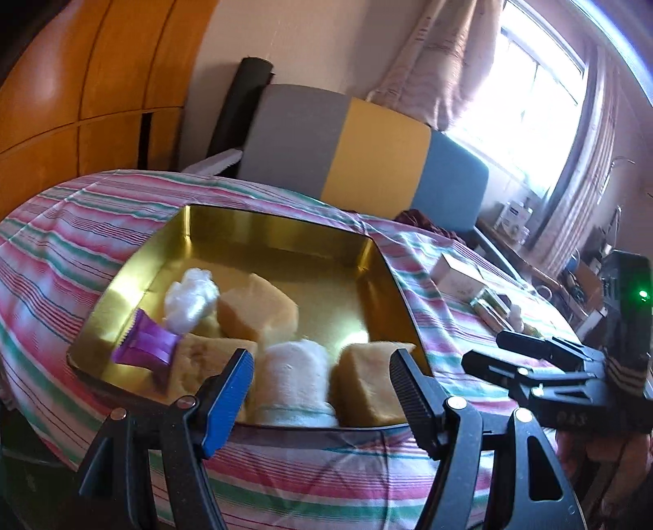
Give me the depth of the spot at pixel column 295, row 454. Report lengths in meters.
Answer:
~0.153 m
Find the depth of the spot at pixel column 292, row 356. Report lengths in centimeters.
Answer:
~17.0 cm
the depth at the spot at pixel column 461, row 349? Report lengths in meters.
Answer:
~0.298 m
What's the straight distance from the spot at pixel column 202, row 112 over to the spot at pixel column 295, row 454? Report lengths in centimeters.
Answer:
~150.1 cm
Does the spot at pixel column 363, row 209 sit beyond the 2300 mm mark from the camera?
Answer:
No
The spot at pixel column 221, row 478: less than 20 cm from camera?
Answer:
Yes
